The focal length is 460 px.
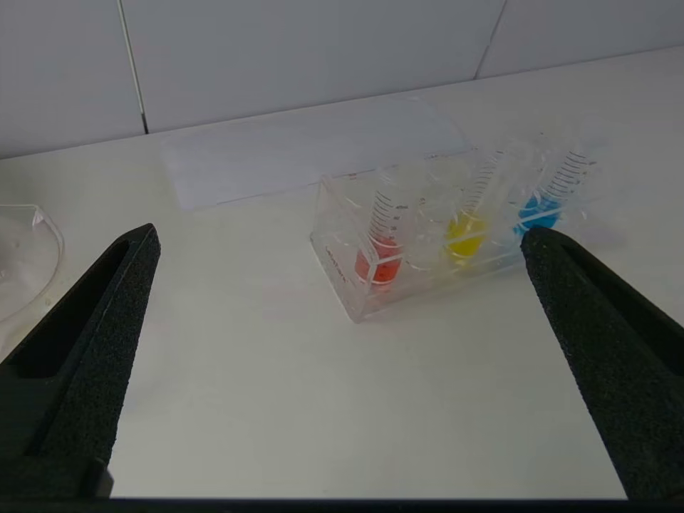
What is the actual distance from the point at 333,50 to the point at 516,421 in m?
0.379

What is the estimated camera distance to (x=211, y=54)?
1.358 ft

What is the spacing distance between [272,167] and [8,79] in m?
0.230

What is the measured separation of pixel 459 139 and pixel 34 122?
16.40 inches

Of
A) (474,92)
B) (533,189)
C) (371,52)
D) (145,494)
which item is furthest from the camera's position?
(474,92)

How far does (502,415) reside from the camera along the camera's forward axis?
12.73 inches

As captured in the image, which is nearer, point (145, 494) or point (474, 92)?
point (145, 494)

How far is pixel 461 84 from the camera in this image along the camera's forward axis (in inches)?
22.66

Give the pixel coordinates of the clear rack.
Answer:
(350, 286)

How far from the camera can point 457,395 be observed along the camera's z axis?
1.071ft

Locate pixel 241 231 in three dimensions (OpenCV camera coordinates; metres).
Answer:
(-0.086, -0.021, 0.384)

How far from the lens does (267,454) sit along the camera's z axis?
28.1 centimetres

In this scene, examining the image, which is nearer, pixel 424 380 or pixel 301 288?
pixel 424 380

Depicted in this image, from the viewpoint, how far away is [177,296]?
1.109 feet

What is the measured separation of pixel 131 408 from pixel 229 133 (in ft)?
0.916

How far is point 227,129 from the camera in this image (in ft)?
1.494

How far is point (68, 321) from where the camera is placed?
8.2 centimetres

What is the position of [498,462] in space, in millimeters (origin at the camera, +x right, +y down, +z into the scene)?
(99, 132, 303)
